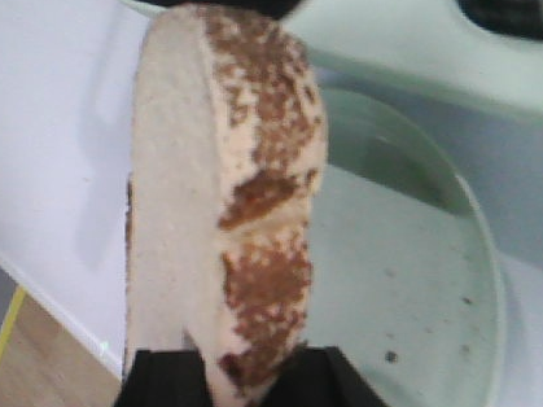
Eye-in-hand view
Estimate the true distance between the spot at pixel <169, 167> and the spot at pixel <296, 394>. Report lengths in cm.

4.4 cm

Estimate the true distance between the spot at pixel <520, 51> and the spot at pixel <495, 151>. Report lengths in cm.

6.7 cm

Estimate the true distance between the spot at pixel <456, 405> and the spot at pixel <380, 367>. Report lengths in cm.

3.3 cm

Guess how far the spot at pixel <456, 405> is from the lens. Report lengths in cm.

22.6 cm

Which is closer to the camera if you compare the spot at pixel <380, 367> and the spot at pixel <520, 51>?

the spot at pixel <520, 51>

Note to self: check how much farther the spot at pixel <495, 151> is from the camera than the spot at pixel <296, 394>. Report lengths in cm.

15.0 cm

